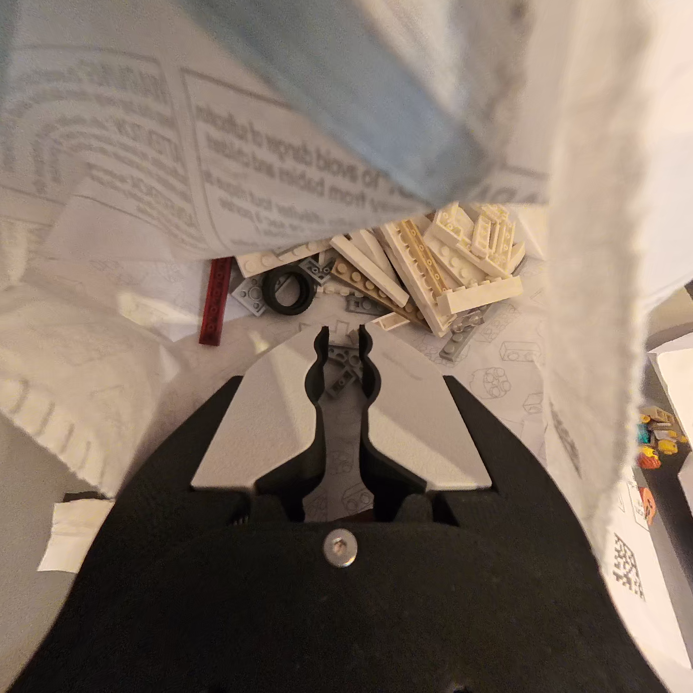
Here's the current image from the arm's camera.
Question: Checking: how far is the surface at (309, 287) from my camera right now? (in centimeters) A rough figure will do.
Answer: 15

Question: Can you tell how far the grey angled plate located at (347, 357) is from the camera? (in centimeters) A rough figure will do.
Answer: 15

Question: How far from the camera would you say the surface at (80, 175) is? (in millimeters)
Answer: 64

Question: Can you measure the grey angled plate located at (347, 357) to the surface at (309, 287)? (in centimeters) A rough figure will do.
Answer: 4

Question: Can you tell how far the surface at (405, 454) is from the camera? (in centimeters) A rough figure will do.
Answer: 7

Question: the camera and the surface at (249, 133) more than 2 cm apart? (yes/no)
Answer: yes

